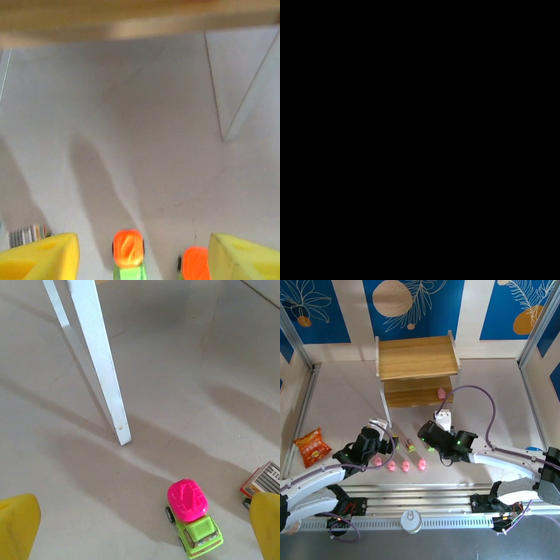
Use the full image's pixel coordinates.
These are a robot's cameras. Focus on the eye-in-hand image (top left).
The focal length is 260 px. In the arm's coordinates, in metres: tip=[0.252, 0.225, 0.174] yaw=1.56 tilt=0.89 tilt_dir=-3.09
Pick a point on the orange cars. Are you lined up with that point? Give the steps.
Orange cars: pixel (129, 249)
Where the gripper would land if it went straight down: (154, 260)
Gap right in the picture ~ -0.020 m
Gap up in the picture ~ 0.007 m
Picture right, in the arm's axes = (cos(yaw), sin(yaw)) = (cos(1.56), sin(1.56)) = (0.011, 1.000)
Picture up, in the arm's axes = (-sin(yaw), cos(yaw)) = (-1.000, 0.011)
Move = gap right * picture right + gap up * picture up = -0.020 * (0.011, 1.000) + 0.007 * (-1.000, 0.011) = (-0.007, -0.020) m
Target = tip + move = (0.252, 0.225) + (-0.007, -0.020) = (0.245, 0.205) m
Distance to move = sqrt((-0.007)**2 + (-0.020)**2) = 0.021 m
Lined up (within 0.02 m)? 0.021 >= 0.02, so no
